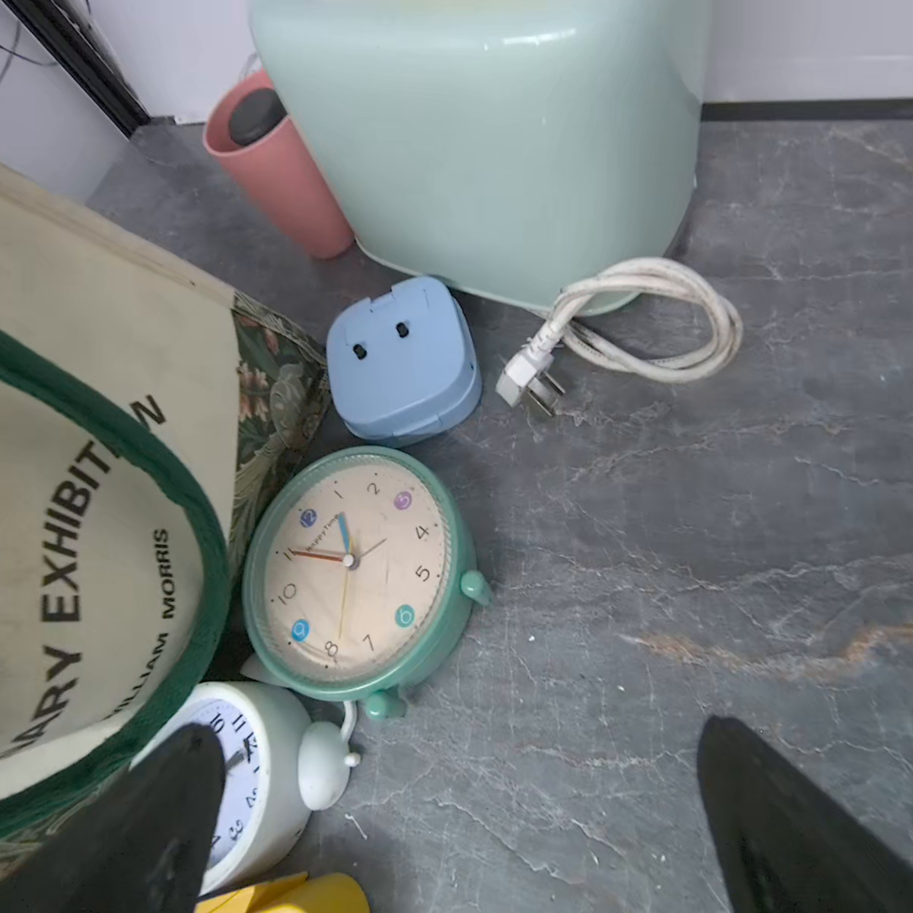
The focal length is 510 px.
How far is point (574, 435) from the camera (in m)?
0.30
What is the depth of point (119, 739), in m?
0.20
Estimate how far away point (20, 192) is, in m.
0.20
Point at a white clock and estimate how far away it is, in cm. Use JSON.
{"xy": [288, 758], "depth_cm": 24.7}
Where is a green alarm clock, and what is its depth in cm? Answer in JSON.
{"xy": [360, 587], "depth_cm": 25.8}
